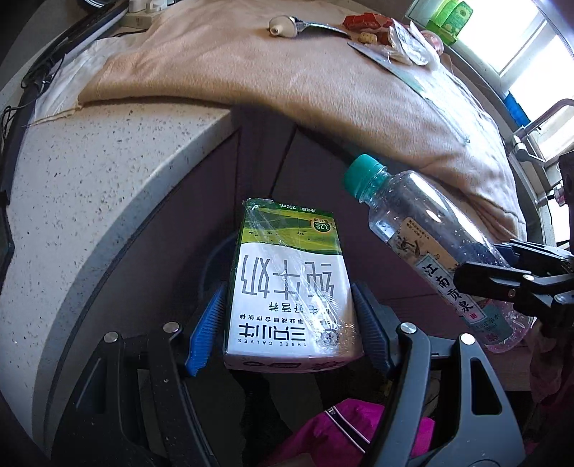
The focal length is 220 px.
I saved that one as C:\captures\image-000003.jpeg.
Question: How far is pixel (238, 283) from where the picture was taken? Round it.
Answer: 9 cm

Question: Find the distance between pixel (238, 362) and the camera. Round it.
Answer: 8 cm

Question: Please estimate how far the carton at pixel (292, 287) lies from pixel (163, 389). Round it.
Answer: 7 cm

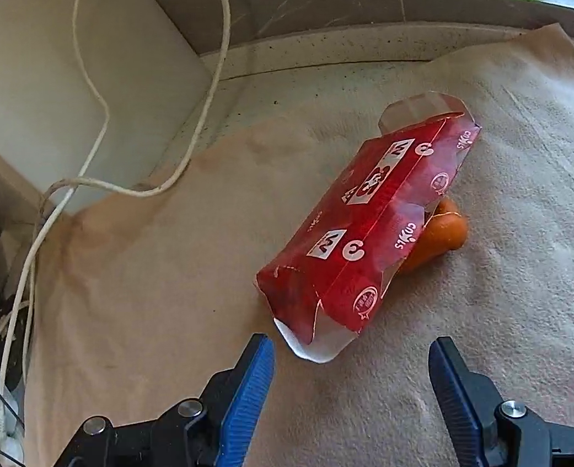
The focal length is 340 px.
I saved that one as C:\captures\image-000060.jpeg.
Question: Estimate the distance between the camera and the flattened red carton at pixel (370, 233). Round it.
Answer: 14 cm

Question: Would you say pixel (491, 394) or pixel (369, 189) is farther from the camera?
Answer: pixel (369, 189)

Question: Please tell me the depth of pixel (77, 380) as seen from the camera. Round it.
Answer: 24 cm

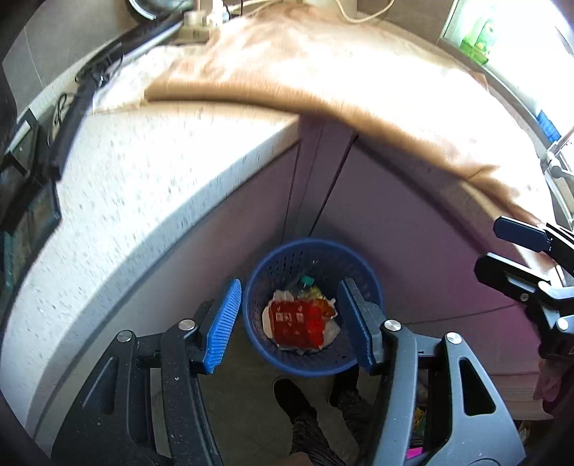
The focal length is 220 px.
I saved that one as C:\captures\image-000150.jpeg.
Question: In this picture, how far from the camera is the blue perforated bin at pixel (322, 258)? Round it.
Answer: 45 cm

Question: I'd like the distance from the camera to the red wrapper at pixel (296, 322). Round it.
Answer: 48 cm

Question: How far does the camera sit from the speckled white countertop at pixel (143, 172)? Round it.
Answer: 14 cm

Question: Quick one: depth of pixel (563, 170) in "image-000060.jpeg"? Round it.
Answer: 17 cm

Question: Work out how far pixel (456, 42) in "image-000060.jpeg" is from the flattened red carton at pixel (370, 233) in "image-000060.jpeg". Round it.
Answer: 29 cm

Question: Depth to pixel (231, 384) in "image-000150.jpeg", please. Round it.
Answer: 69 cm

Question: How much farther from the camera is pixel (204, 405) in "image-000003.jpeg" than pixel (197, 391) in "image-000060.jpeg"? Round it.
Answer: 39 cm

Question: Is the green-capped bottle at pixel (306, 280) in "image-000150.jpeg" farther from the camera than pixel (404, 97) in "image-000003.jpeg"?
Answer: yes

